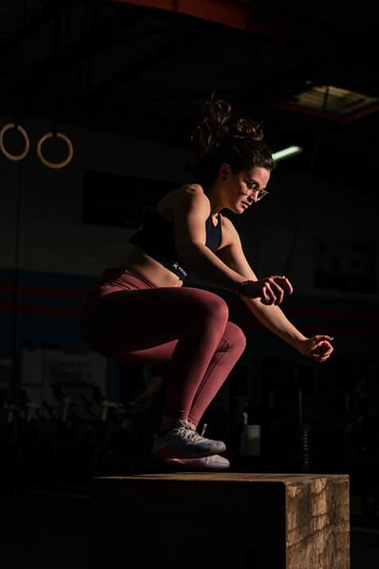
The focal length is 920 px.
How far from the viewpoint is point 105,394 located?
41.0 ft

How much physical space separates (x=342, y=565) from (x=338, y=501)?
167 millimetres

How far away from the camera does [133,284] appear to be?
8.25 feet

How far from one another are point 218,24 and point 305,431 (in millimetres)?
4511

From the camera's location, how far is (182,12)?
8958 millimetres

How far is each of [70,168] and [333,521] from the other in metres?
11.0

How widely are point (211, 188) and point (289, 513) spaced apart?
0.98 m

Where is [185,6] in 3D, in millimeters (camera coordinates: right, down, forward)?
(-43, -2704, 8989)

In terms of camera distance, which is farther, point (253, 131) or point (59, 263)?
point (59, 263)

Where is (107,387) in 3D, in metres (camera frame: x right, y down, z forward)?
(-1.10, 1.39, 12.50)

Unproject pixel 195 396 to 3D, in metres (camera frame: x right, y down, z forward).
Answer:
(0.02, 0.30, 2.51)

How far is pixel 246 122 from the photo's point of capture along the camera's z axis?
2.64m

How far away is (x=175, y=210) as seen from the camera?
2.42 metres

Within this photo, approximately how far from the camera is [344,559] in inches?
97.6

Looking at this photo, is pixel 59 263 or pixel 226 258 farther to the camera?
pixel 59 263

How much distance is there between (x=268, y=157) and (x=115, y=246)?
1066 centimetres

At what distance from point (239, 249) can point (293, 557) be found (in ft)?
3.34

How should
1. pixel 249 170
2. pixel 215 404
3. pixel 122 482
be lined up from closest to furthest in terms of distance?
pixel 122 482 → pixel 249 170 → pixel 215 404

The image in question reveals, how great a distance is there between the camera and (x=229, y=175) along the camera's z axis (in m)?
2.55

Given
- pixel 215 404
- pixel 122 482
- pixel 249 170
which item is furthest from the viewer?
pixel 215 404

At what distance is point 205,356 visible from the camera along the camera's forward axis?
2.37 meters

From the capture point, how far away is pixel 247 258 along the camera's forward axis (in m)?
13.5

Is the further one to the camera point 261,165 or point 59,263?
point 59,263
